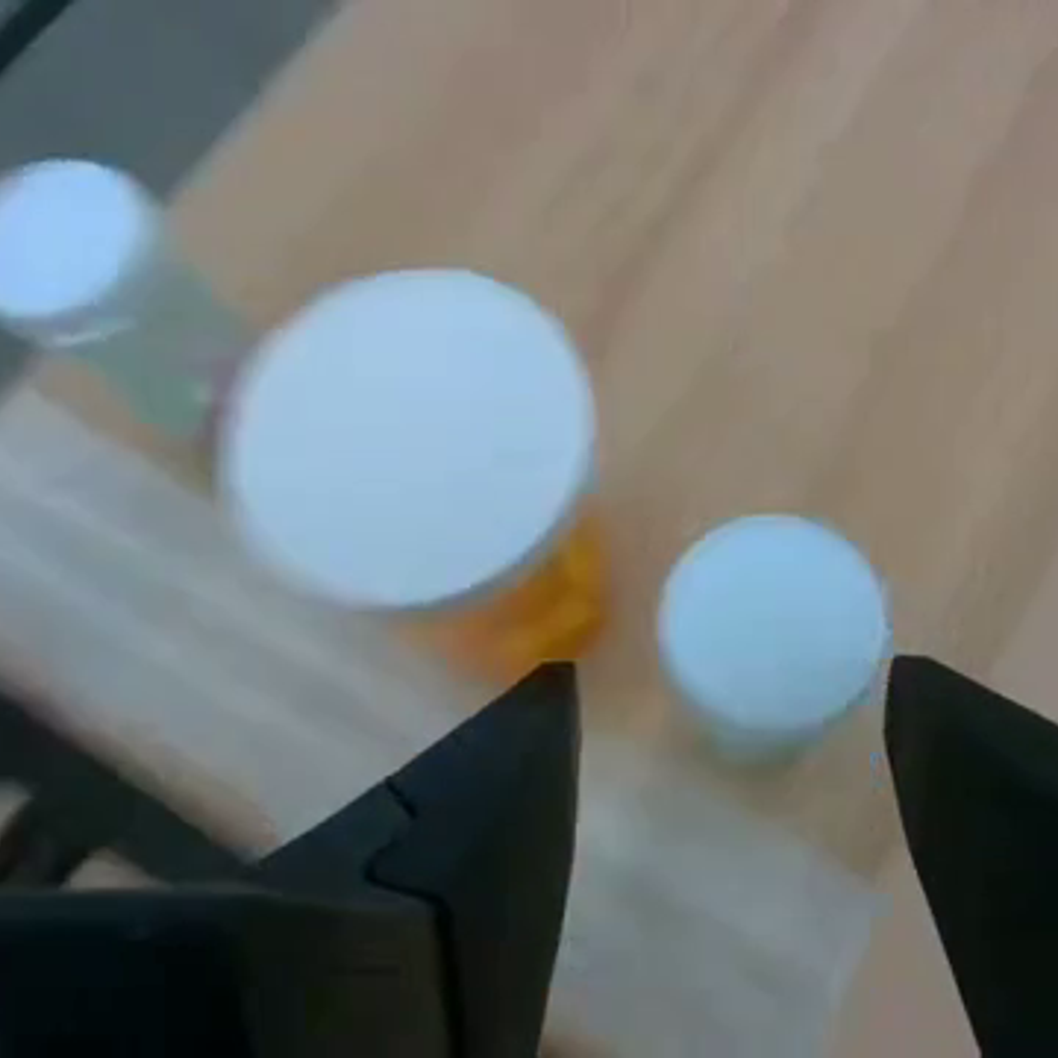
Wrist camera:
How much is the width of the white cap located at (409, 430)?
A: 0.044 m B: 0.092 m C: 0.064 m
A
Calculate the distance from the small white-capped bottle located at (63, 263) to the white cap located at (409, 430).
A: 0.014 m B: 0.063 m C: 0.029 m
B
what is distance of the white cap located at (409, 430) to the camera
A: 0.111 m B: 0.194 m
A
